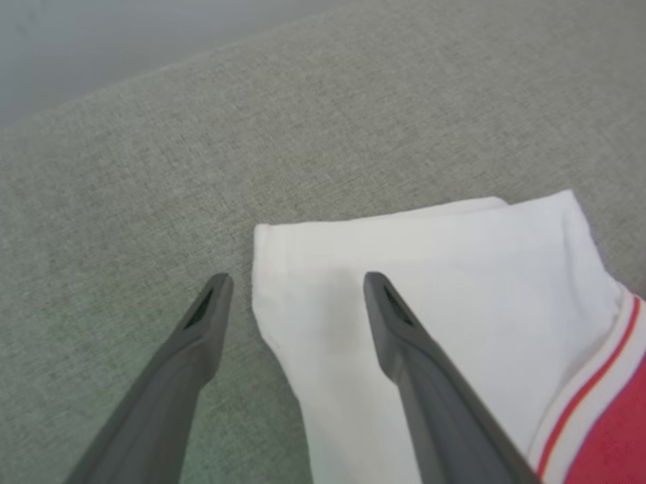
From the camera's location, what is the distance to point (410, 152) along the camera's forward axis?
0.137 meters

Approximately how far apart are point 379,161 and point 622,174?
118 millimetres

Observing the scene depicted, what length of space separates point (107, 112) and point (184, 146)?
3.4 centimetres

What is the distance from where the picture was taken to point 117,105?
12.1cm

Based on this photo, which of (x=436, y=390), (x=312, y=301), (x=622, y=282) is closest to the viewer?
(x=436, y=390)

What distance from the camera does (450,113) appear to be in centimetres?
14.9

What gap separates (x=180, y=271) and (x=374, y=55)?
0.129 metres

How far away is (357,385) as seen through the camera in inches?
4.07

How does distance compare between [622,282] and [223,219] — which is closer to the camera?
[223,219]

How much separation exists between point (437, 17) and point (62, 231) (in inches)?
7.70

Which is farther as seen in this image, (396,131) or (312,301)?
(396,131)

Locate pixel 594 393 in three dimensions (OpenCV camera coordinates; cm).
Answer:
(9.5, 5.3, 11.6)

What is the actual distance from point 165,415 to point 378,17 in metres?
0.188

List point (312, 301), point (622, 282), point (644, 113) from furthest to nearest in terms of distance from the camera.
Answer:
point (644, 113), point (622, 282), point (312, 301)

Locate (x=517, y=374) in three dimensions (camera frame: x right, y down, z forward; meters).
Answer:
(0.066, 0.045, 0.114)

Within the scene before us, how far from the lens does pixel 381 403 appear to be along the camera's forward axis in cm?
10.3

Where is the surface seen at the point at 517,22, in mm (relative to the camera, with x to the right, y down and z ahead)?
(104, -118, 183)

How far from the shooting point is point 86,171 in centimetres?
10.8

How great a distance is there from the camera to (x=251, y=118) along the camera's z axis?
0.424 feet

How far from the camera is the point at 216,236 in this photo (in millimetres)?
109

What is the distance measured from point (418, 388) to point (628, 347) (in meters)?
0.102

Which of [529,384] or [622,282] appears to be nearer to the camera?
[529,384]

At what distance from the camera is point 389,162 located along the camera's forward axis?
0.133m
